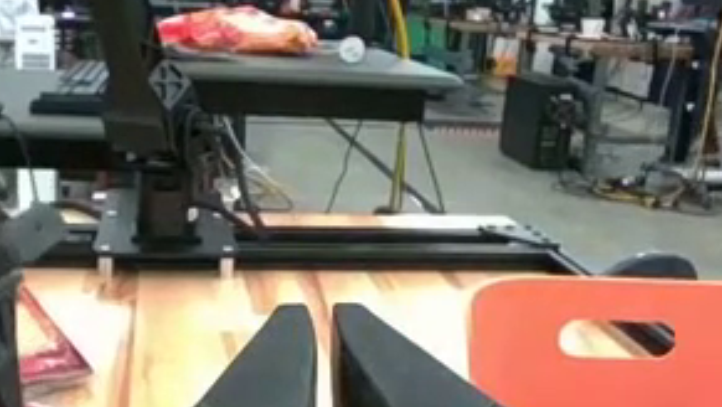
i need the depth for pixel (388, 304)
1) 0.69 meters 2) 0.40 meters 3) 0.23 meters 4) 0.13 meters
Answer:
1
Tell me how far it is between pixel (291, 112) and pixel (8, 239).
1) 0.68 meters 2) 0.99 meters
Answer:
1
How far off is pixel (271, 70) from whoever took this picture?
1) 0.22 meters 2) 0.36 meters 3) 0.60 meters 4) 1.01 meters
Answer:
4
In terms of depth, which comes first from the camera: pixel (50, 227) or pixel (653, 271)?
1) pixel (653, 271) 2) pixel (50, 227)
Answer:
2
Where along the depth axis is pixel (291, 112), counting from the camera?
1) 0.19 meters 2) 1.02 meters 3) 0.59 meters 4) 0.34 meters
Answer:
2
